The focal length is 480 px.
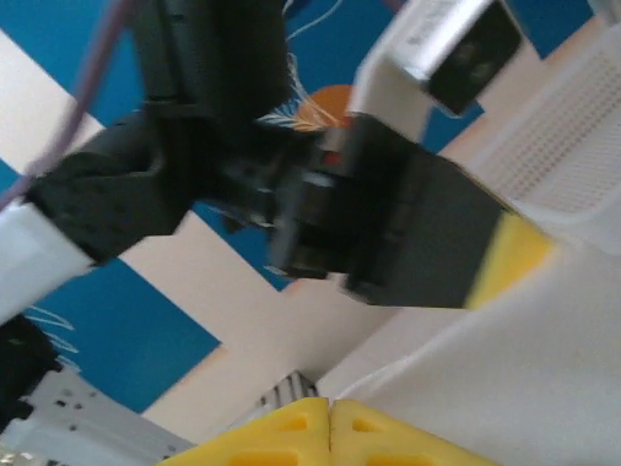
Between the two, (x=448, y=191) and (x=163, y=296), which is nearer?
(x=448, y=191)

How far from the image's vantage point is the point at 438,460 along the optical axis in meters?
0.067

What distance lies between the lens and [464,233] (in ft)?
0.538

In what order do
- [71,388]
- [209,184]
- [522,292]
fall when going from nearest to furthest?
1. [522,292]
2. [209,184]
3. [71,388]

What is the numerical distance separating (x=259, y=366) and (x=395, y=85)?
0.653 meters

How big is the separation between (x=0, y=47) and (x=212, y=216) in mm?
321

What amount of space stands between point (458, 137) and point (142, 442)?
57.4cm

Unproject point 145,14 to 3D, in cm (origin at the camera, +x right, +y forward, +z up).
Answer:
(-7.2, 21.6, 9.6)

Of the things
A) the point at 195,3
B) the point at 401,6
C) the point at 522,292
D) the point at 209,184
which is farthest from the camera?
the point at 401,6

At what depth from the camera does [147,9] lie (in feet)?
0.702

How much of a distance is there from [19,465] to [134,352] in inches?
28.17

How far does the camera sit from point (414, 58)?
0.189 meters

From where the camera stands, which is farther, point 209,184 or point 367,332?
point 367,332

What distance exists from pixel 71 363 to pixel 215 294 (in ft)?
0.795

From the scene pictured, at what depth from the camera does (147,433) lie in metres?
0.444

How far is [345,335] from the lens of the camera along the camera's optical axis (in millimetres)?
786

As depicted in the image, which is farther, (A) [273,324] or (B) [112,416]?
(A) [273,324]

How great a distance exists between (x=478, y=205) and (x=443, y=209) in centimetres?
1.2

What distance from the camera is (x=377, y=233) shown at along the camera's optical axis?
18.9 centimetres

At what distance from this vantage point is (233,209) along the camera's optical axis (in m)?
0.246

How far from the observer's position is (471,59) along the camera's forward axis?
0.624 feet

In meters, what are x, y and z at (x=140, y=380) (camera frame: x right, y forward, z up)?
(-0.268, 0.760, -0.234)

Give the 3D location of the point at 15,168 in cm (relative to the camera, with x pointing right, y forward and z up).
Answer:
(-38.2, 63.6, 8.3)
